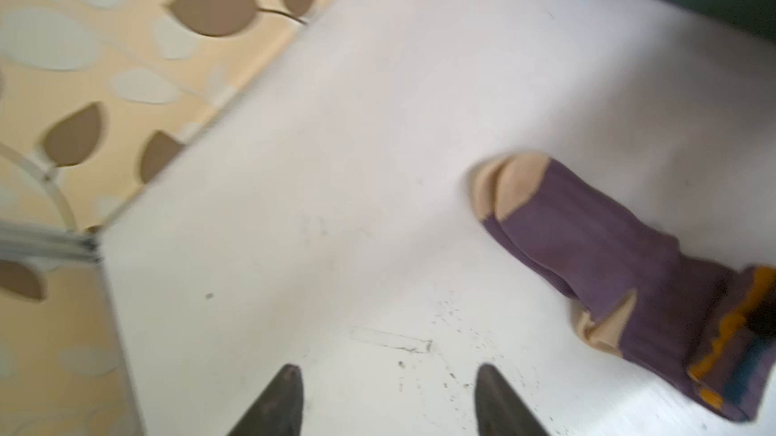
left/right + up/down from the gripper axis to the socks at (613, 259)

You'd move 19.4 cm to the right and 6.2 cm down.

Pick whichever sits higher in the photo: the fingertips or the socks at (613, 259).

The socks at (613, 259) is higher in the photo.

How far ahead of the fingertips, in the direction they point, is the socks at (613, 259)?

Approximately 14.8 cm.

